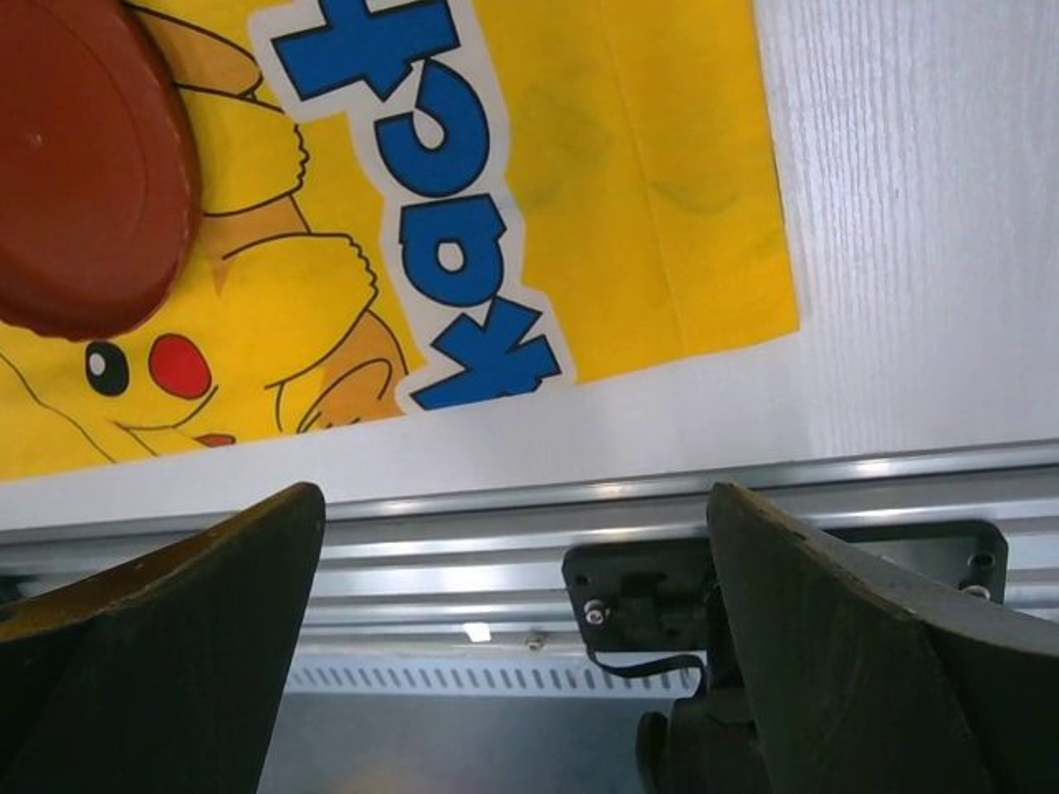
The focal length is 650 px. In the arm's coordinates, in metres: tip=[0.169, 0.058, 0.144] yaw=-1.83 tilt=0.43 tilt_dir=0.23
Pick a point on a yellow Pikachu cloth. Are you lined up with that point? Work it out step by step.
Yellow Pikachu cloth: at (483, 199)
Going straight down, the gripper lands at: (585, 300)
Offset right in the picture ≈ -0.041 m
Offset up in the picture ≈ 0.038 m
Picture right, in the arm's axes = (cos(yaw), sin(yaw)) = (cos(-1.83), sin(-1.83)) = (-0.256, -0.967)
Picture up, in the arm's axes = (-sin(yaw), cos(yaw)) = (0.967, -0.256)
Move = offset right × picture right + offset up × picture up = -0.041 × (-0.256, -0.967) + 0.038 × (0.967, -0.256) = (0.047, 0.030) m
New position = tip + move = (0.169, 0.058) + (0.047, 0.030) = (0.216, 0.088) m
Length of the move = √(0.047² + 0.030²) = 0.056 m
Lined up (within 0.02 m)? 0.056 ≥ 0.02, so no
